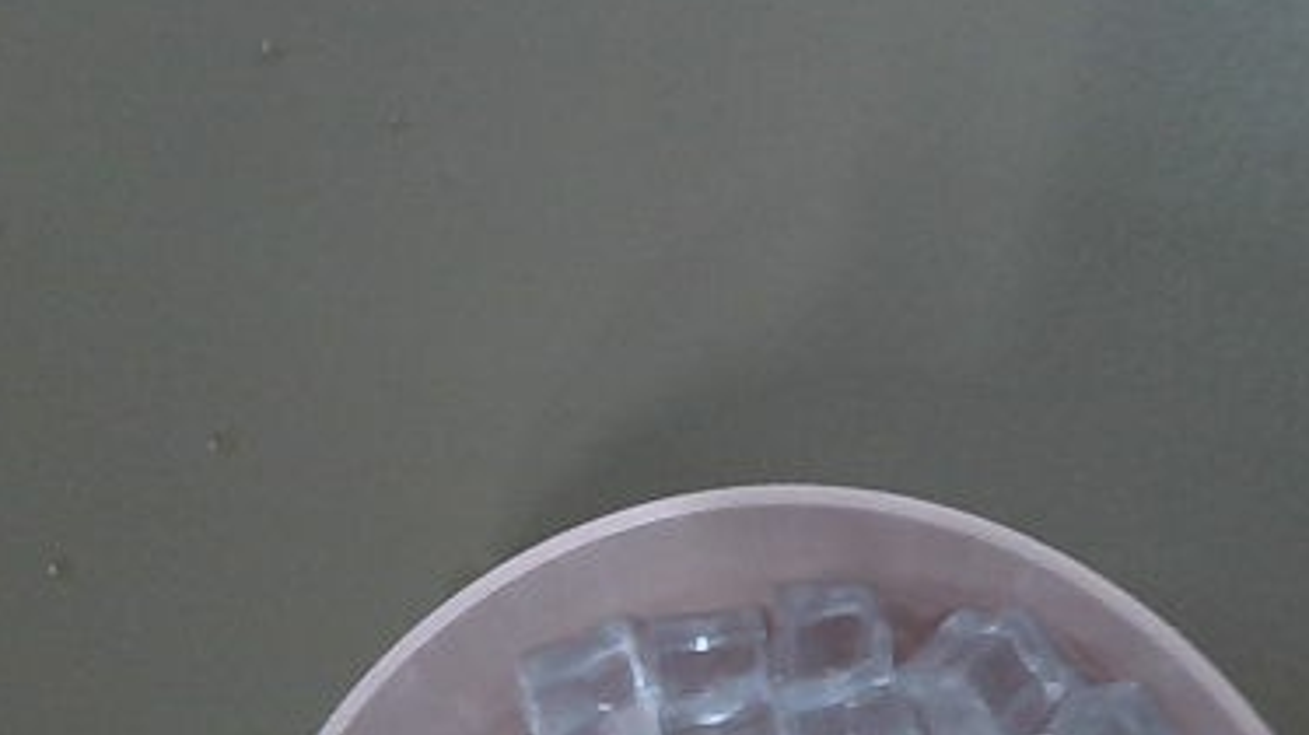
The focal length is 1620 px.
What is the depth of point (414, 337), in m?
0.40
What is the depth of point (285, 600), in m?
0.39
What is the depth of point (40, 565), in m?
0.40
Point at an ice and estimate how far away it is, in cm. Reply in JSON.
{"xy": [586, 687], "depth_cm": 31.8}
